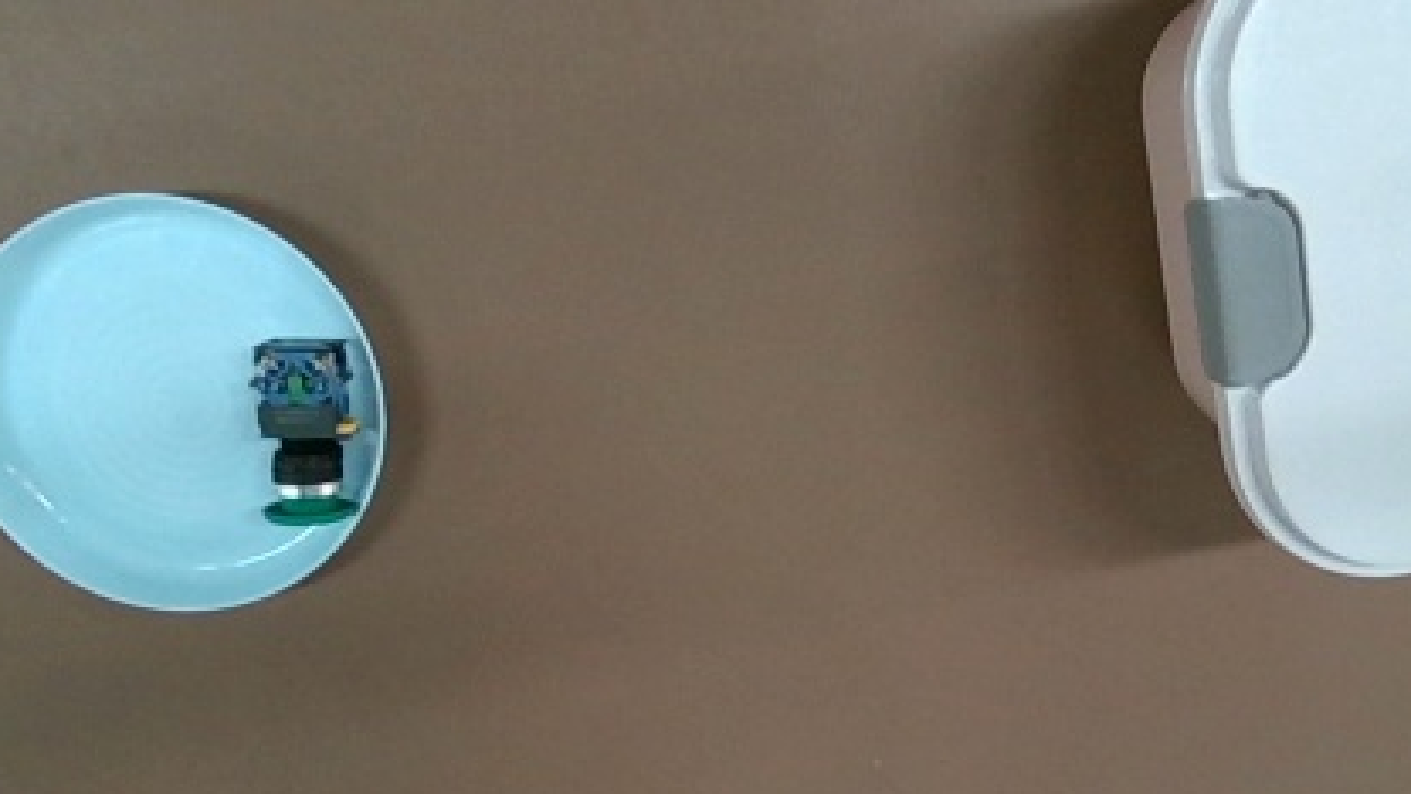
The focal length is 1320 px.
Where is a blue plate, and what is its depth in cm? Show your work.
Position in the image: (110, 324)
Opposite edges: (164, 198), (164, 609)
Span in the image = 609 − 198 = 411 px
Physical span ≈ 18.2 cm
Distance = focal length × physical span / span in the image = 1320 × 18.2 / 411 = 58.5 cm
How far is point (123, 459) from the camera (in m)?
0.582
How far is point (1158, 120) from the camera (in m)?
0.501
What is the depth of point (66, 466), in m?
0.580
